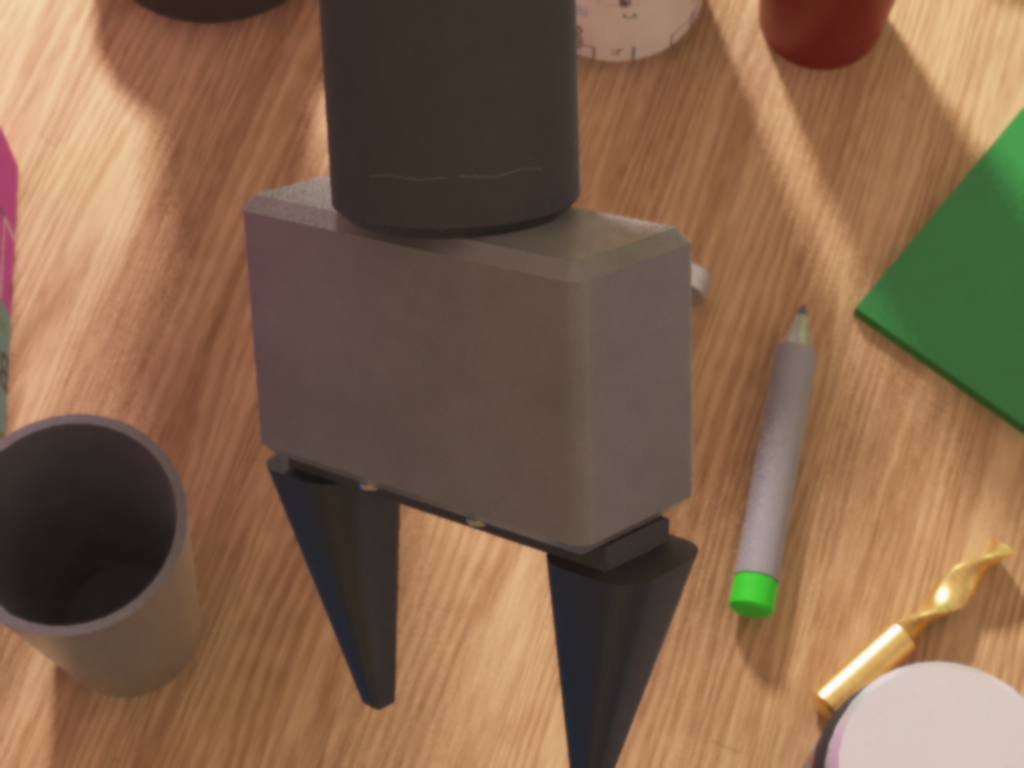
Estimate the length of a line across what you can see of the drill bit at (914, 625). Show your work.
Actual span ≈ 8.5 cm
Opposite edges: (819, 711), (1004, 545)
Span in pixels = sqrt((1004 - 819)^2 + (711 - 545)^2) = 249 px
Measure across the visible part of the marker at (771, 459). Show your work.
Actual span ≈ 1.4 cm
Opposite edges: (755, 457), (797, 464)
Span in pixels = sqrt((797 - 755)^2 + (464 - 457)^2) = 43 px
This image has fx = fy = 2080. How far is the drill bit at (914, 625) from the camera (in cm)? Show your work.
Depth = focal length * actual span / span in pixels = 2080 * 8.5 / 249 = 71.0 cm
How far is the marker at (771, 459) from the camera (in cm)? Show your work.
Depth = focal length * actual span / span in pixels = 2080 * 1.4 / 43 = 67.7 cm
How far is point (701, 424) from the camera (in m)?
0.722
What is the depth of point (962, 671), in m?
0.566
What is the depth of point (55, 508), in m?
0.649
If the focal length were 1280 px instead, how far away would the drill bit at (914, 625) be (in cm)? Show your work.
Depth = focal length * actual span / span in pixels = 1280 * 8.5 / 249 = 43.7 cm
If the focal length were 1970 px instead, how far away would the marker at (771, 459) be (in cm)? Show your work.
Depth = focal length * actual span / span in pixels = 1970 * 1.4 / 43 = 64.1 cm
